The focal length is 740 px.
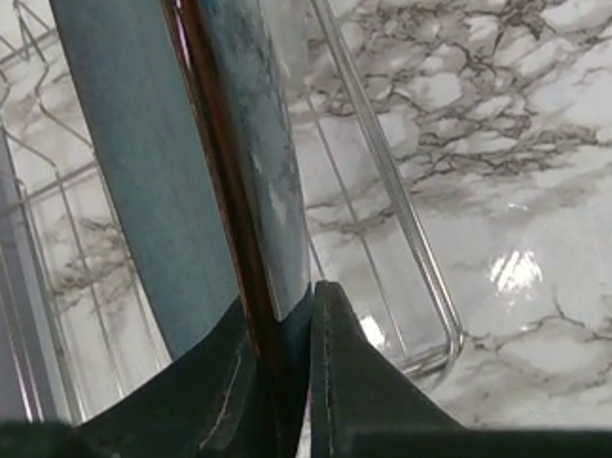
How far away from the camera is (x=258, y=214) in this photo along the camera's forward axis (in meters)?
0.108

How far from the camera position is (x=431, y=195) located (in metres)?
0.437

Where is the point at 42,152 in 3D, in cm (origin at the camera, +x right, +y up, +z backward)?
(-18.5, 5.4, -52.3)

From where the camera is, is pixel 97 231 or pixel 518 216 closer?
pixel 518 216

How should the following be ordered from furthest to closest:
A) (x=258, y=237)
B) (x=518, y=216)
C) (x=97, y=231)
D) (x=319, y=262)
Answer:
(x=97, y=231) > (x=319, y=262) > (x=518, y=216) > (x=258, y=237)

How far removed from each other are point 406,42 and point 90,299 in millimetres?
264

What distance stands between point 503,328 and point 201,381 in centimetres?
34.6

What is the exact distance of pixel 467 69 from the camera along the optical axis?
1.449 feet

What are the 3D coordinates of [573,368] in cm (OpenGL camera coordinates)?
(14.5, -7.5, -39.9)

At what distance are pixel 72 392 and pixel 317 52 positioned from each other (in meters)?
0.271

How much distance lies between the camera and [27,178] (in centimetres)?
52.3

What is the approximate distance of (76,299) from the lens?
49.6 cm

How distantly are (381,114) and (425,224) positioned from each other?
0.243ft

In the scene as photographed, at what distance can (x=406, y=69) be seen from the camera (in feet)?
1.488

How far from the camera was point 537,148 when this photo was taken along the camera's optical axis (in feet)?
1.385

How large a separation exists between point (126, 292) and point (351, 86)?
0.645ft

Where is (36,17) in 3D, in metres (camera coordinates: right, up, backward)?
(-0.198, 0.156, -0.544)

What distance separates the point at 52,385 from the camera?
19.42 inches

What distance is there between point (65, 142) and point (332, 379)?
46.7 cm

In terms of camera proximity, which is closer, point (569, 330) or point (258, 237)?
point (258, 237)

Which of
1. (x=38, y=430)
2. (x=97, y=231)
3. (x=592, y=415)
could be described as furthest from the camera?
(x=97, y=231)

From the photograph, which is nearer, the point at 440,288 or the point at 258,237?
the point at 258,237

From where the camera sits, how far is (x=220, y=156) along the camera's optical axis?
10.4 cm
